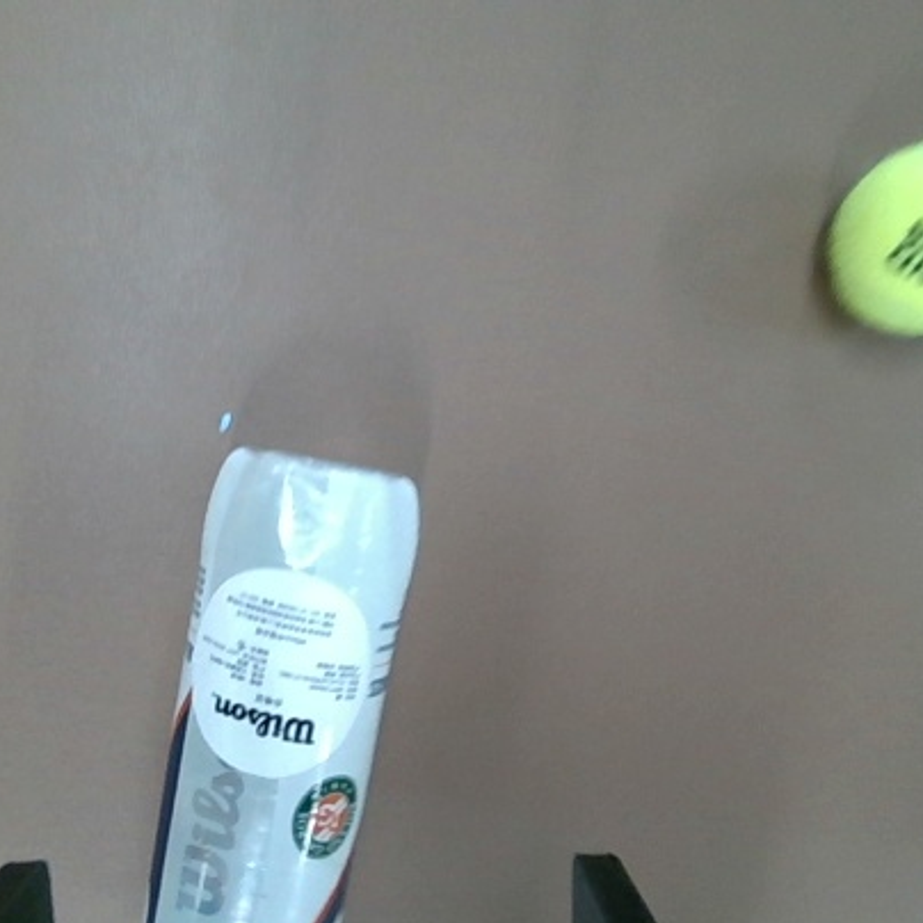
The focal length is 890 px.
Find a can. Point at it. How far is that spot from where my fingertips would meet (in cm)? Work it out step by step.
Where the fingertips would meet: pixel (312, 873), depth ~ 16.4 cm
Can: pixel (307, 560), depth ~ 28.7 cm
Forward = object depth - fingertip depth = 28.7 - 16.4 = 12.3 cm
Right of the fingertips ~ -1.0 cm
Down from the fingertips ~ -5.7 cm
Straight-line distance = sqrt(forward**2 + right**2 + down**2) = sqrt(12.3**2 + (-1.0)**2 + (-5.7)**2) = 13.6 cm
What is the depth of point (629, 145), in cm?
34.4
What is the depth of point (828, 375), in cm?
36.5
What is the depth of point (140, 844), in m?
0.366
